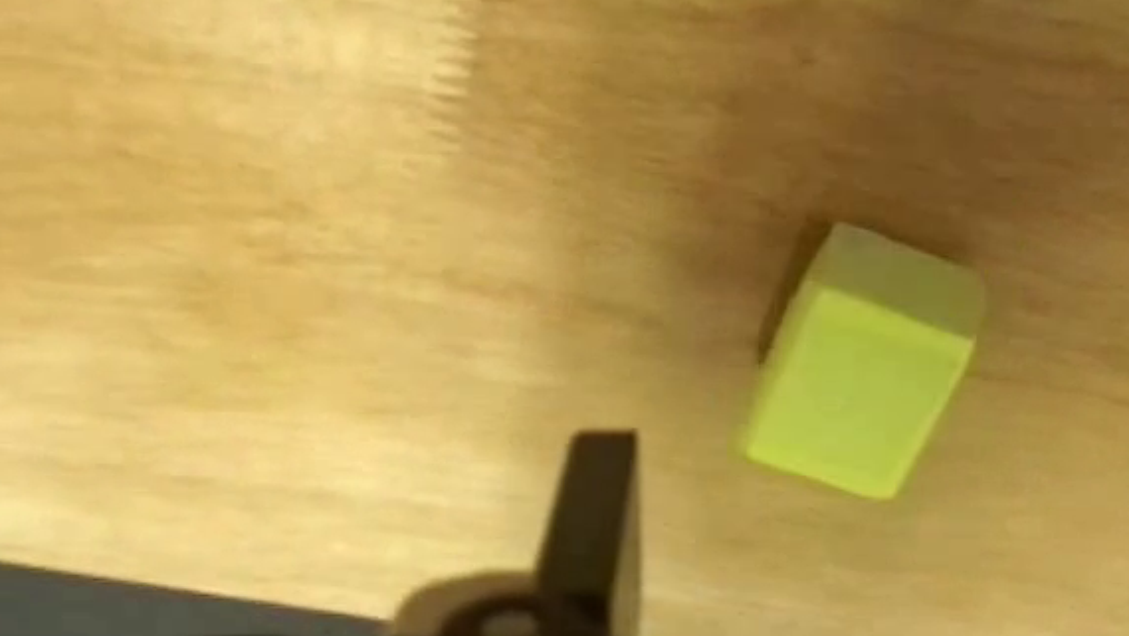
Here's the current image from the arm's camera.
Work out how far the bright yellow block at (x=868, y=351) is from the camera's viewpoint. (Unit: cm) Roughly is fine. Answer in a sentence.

Relative to the camera, the bright yellow block at (x=868, y=351) sits at a depth of 23 centimetres.

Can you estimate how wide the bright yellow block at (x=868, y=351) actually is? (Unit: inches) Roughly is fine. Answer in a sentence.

A grasp on the bright yellow block at (x=868, y=351) requires a jaw opening of about 1 inch.

